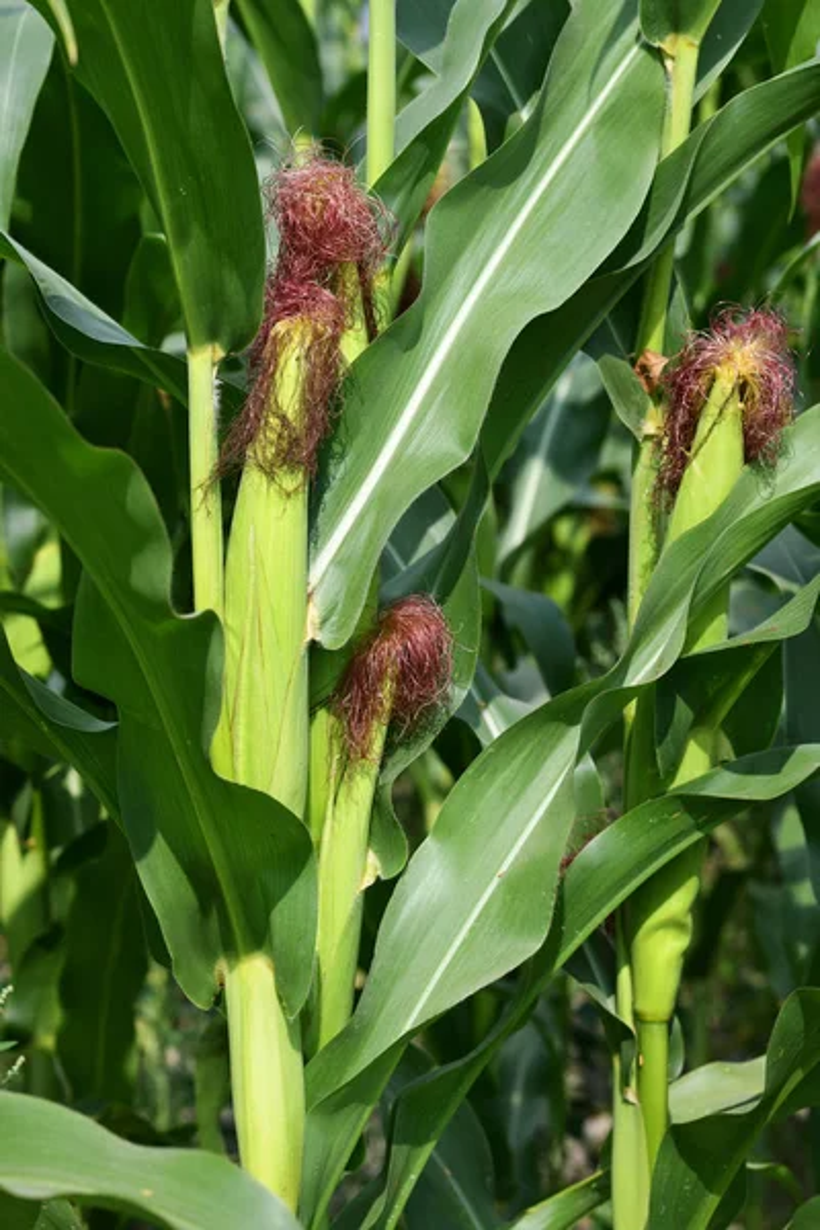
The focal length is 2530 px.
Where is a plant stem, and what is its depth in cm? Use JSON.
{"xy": [638, 720], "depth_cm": 121.3}
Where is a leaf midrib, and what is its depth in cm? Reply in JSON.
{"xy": [460, 326], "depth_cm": 112.7}
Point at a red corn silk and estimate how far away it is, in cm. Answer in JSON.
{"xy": [312, 302], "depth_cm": 108.4}
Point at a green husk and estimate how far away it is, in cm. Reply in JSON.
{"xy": [683, 876], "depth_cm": 120.1}
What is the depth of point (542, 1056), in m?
1.65
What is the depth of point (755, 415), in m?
1.16
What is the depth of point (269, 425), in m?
1.07
